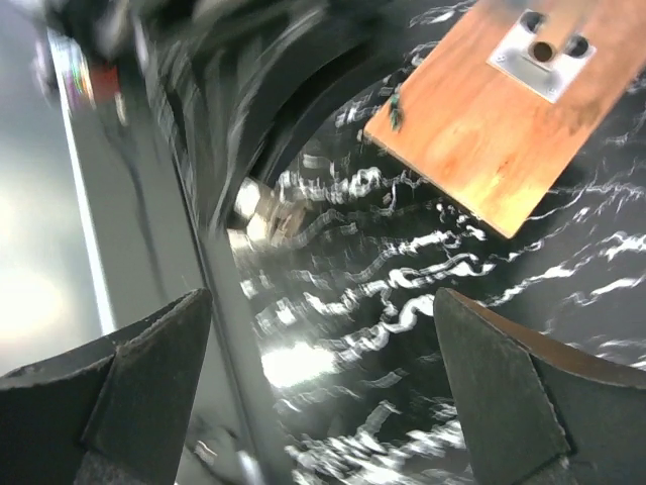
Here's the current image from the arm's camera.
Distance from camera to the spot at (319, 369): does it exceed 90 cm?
No.

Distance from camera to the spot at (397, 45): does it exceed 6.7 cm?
Yes.

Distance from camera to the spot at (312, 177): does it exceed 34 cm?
Yes.

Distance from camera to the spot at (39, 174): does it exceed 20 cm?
Yes.

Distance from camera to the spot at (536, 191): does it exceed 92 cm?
No.

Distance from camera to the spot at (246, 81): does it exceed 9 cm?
Yes.

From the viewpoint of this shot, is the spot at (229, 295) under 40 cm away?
No.

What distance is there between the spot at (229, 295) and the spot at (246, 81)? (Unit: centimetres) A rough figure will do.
36 cm.

